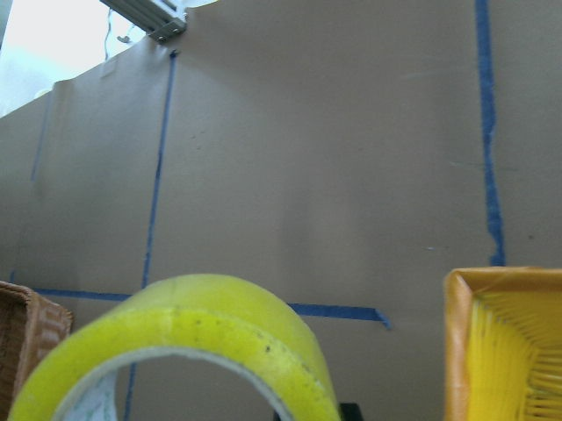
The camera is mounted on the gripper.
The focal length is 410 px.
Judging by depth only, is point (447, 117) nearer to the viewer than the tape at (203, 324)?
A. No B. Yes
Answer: A
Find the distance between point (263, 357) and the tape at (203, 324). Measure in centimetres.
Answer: 1.7 cm.
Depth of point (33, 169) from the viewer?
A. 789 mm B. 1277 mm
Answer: A
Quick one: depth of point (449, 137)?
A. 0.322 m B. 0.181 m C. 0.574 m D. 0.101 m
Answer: A
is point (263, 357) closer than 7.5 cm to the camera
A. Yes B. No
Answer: B
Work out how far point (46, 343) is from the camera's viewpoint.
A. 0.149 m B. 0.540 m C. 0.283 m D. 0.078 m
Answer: B
